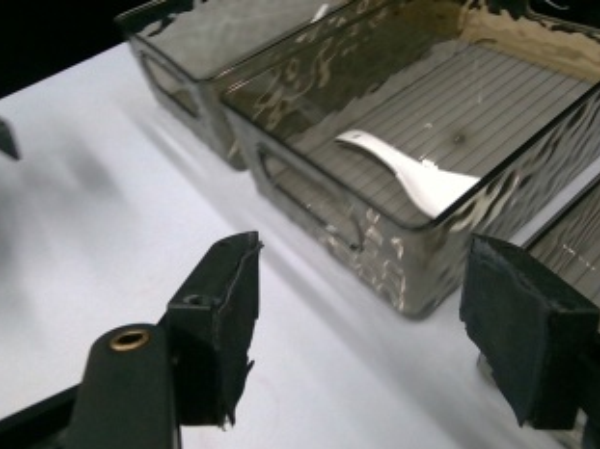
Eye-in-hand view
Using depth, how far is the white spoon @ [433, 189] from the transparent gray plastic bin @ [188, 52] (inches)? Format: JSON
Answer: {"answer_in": 10.9}
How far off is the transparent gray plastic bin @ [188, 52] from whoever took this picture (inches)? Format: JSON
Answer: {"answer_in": 15.4}
